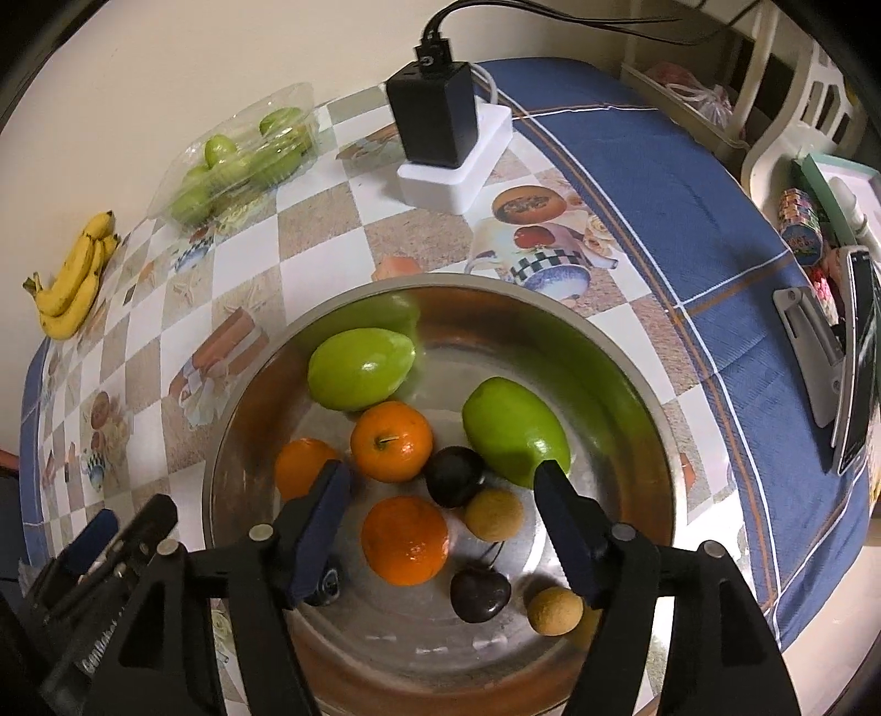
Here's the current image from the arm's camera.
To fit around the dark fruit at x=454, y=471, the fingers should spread three centimetres.
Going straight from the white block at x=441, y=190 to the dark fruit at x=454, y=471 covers sixteen centimetres.
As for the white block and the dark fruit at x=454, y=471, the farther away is the white block.
